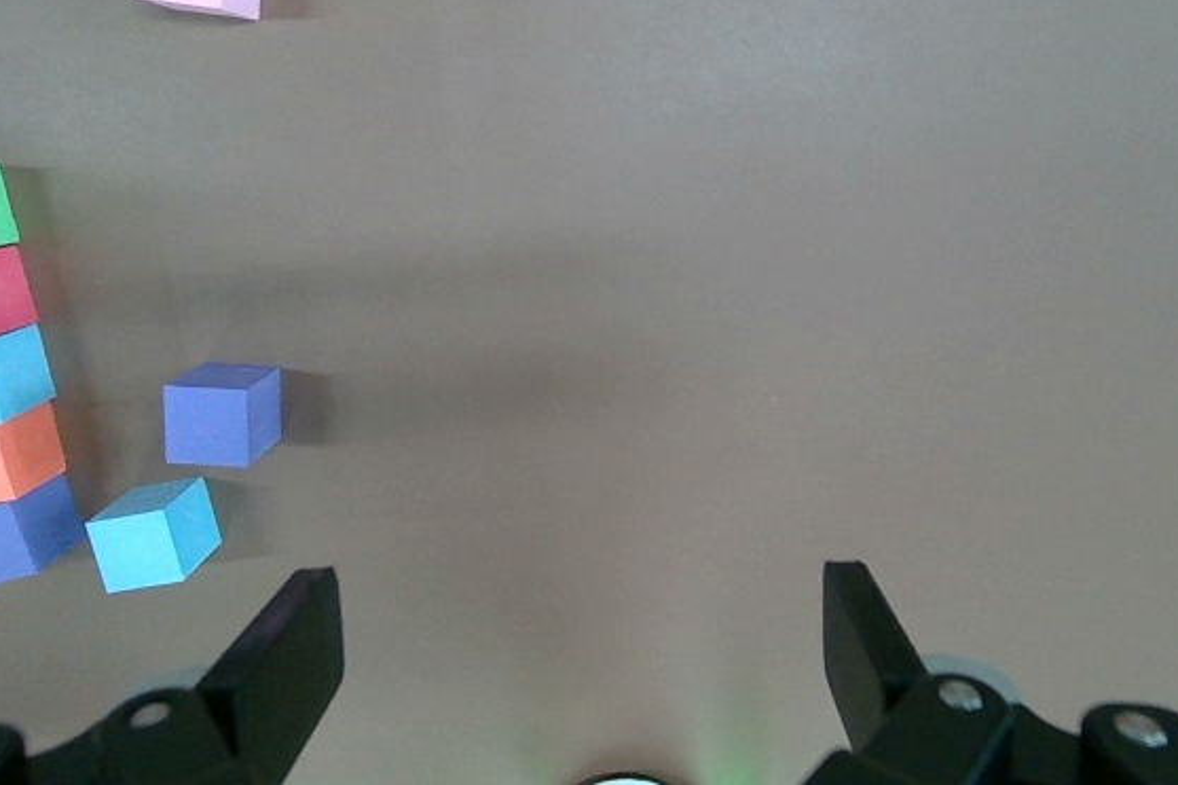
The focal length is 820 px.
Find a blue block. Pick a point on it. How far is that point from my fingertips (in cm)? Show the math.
Where the fingertips would meet: pixel (583, 578), depth ≈ 16.4 cm
Blue block: pixel (151, 540), depth ≈ 60.6 cm
Ahead = object depth − fingertip depth = 60.6 − 16.4 = 44.2 cm
Right of the fingertips ≈ -35.3 cm
Down from the fingertips ≈ 13.5 cm
Distance = √(ahead² + right² + down²) = √(44.2² + (-35.3)² + 13.5²) = 58.2 cm
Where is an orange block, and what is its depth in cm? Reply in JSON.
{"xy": [9, 458], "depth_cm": 59.9}
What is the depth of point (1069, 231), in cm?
63.1
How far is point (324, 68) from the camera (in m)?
0.60
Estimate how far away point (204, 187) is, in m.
0.62
